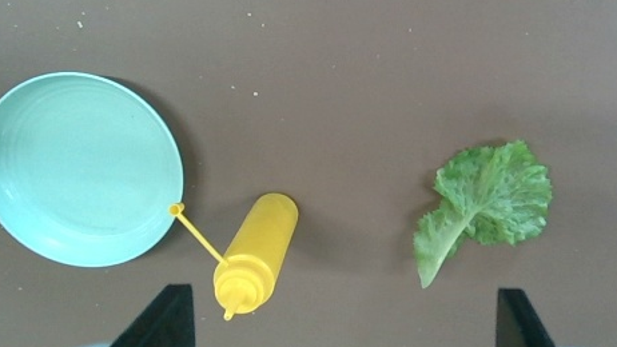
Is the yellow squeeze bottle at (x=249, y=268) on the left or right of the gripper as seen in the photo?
left

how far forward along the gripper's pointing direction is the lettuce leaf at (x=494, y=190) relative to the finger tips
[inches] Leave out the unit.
13.6

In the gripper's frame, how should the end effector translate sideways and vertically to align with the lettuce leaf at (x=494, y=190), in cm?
12.5 to the right / 5.9 down

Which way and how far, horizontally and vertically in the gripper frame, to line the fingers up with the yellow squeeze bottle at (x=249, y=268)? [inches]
3.5 to the left / 3.3 down

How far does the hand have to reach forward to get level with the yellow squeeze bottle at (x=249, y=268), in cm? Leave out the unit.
21.7

